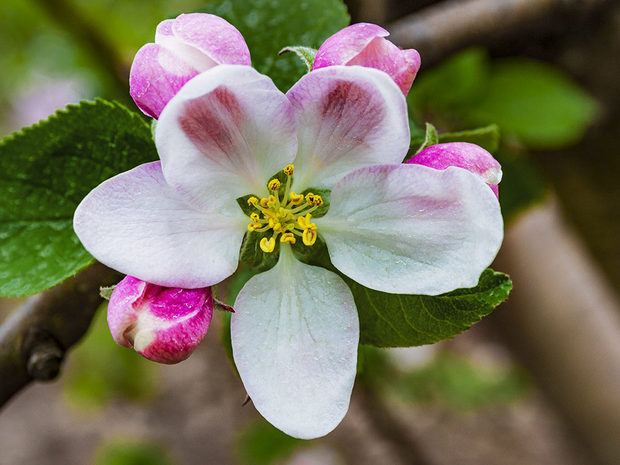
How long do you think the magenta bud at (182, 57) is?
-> 12mm
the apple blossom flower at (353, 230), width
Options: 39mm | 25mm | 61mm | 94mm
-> 39mm
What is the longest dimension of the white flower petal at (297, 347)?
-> 20mm
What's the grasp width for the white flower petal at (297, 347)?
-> 13mm
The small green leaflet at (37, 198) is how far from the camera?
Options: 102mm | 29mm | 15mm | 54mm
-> 102mm
